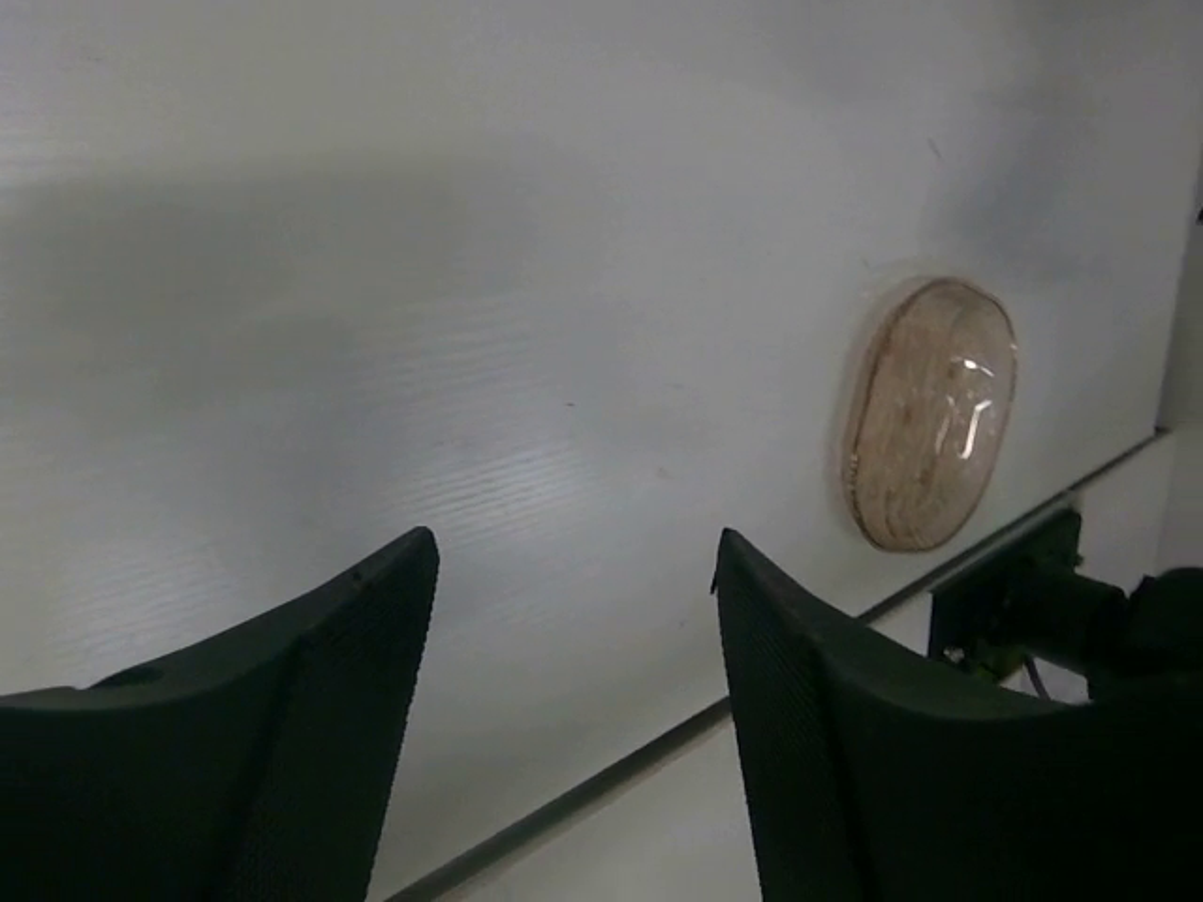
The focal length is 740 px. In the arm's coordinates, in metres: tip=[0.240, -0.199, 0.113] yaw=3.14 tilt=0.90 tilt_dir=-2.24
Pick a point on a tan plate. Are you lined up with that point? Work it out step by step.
Tan plate: at (937, 376)
Spot straight below the gripper: (379, 453)
Gap right in the picture ≈ 0.313 m
Gap up in the picture ≈ 0.005 m
Picture right, in the arm's axes = (cos(yaw), sin(yaw)) = (cos(3.14), sin(3.14)) = (-1.000, 0.002)
Picture up, in the arm's axes = (-sin(yaw), cos(yaw)) = (-0.002, -1.000)
Move = gap right × picture right + gap up × picture up = 0.313 × (-1.000, 0.002) + 0.005 × (-0.002, -1.000) = (-0.313, -0.004) m
Target = tip + move = (0.240, -0.199) + (-0.313, -0.004) = (-0.073, -0.203) m
Distance to move = √((-0.313)² + (-0.004)²) = 0.313 m
Lined up (within 0.02 m)? 0.313 ≥ 0.02, so no
